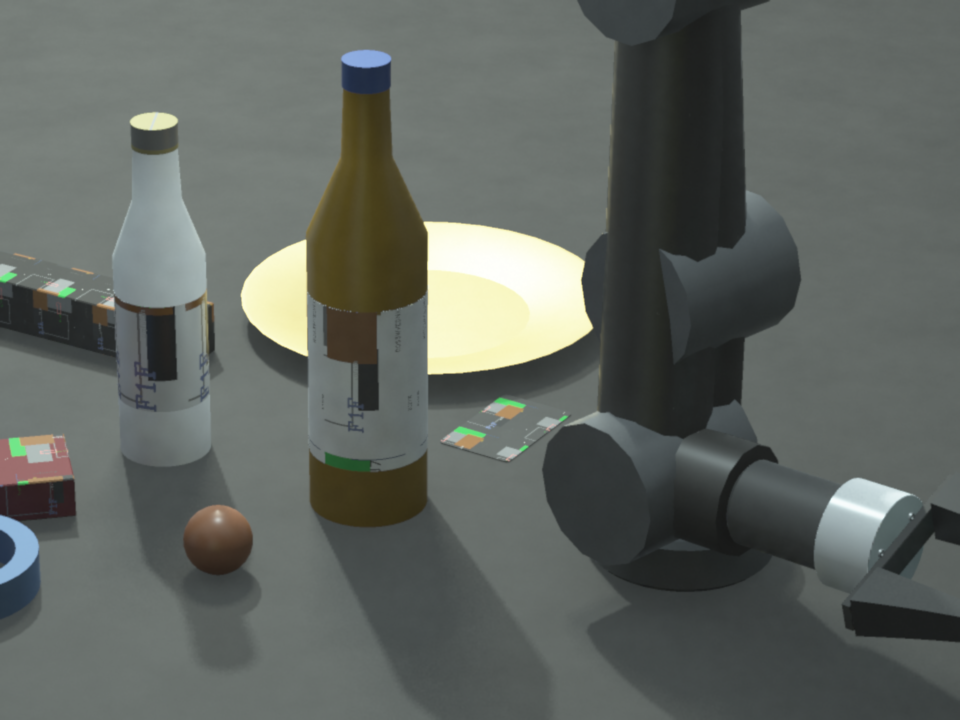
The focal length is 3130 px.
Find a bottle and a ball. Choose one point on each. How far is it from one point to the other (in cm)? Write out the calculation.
Bottle: pixel (160, 309), depth ≈ 200.2 cm
Ball: pixel (218, 540), depth ≈ 189.7 cm
Offset in the image plane ≈ 14.9 cm
Depth offset = 200.2 − 189.7 = 10.5 cm
Straight-line distance = √(offset in the image plane² + depth offset²) = √(14.9² + 10.5²) = 18.2 cm
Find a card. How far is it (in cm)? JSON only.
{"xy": [505, 428], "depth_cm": 210.5}
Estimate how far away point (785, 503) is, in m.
1.812
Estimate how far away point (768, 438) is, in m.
2.098
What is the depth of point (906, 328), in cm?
225.7
